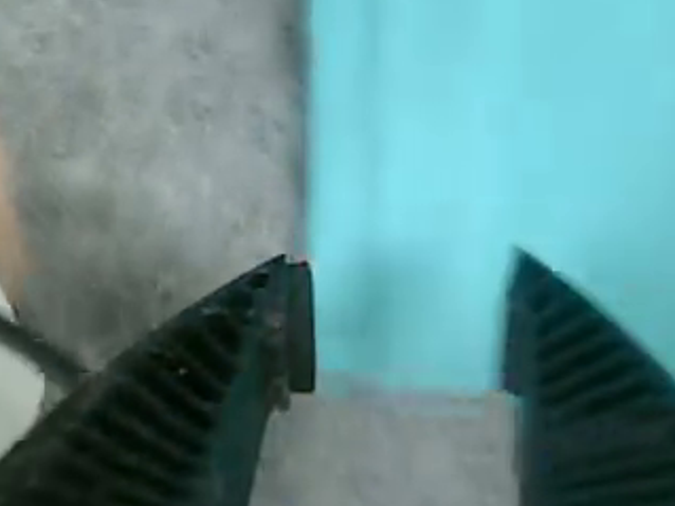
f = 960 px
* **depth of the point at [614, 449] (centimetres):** 9.8
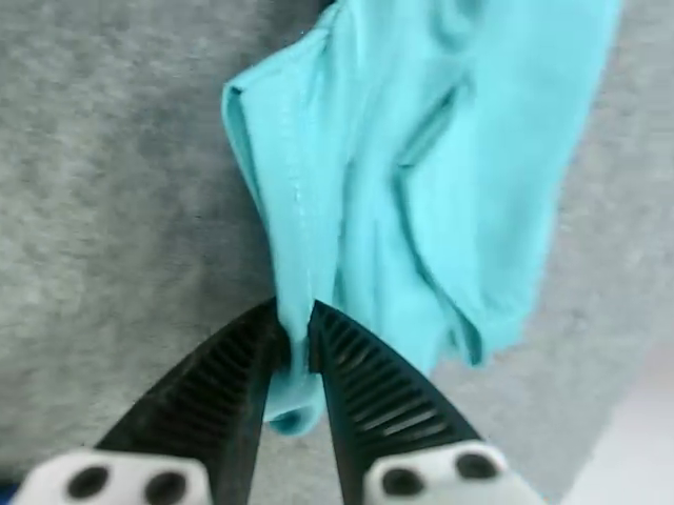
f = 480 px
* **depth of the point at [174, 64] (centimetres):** 14.5
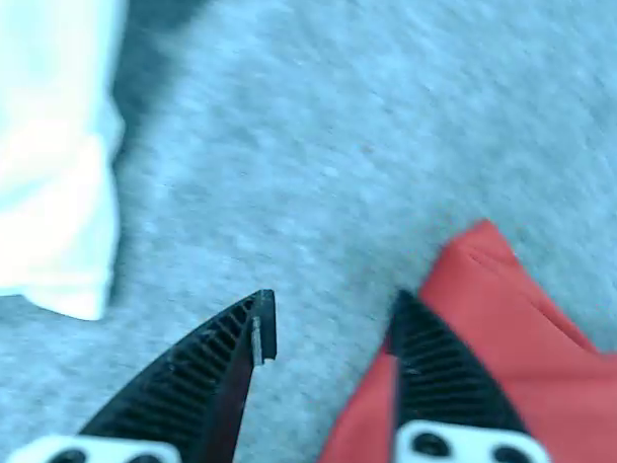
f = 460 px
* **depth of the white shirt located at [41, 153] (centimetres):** 16.1
